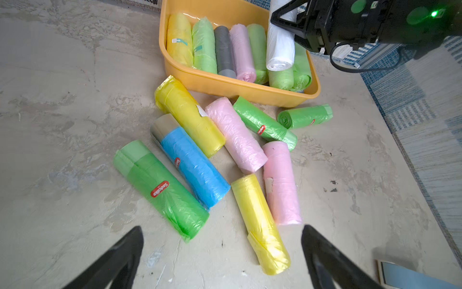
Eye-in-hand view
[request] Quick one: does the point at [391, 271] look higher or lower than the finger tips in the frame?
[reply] In the frame, the point at [391, 271] appears lower than the finger tips.
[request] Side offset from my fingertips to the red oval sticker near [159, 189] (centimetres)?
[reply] Best guess: 8.3 centimetres left.
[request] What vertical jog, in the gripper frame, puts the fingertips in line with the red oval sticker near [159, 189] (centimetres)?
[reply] For the arm to point straight at the red oval sticker near [159, 189], its up/down shift in the end effector's frame is 6.0 centimetres down.
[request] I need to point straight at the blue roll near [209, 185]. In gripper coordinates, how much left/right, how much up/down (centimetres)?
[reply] Aligning the claw with the blue roll near [209, 185] in the tool frame takes 2.0 centimetres left and 7.0 centimetres down.
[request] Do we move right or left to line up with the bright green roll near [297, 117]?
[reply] Pretty sure it's right.
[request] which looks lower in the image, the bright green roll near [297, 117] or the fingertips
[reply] The fingertips are lower in the image.
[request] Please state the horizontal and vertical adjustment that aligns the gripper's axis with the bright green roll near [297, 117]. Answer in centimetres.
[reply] It's 16.0 centimetres right and 2.9 centimetres down in the gripper's frame.
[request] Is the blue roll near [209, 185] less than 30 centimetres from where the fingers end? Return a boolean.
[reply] true
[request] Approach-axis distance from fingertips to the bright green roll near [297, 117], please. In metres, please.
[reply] Close to 0.268 metres.
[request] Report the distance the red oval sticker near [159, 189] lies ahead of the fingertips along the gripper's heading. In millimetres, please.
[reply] Still 98 millimetres.
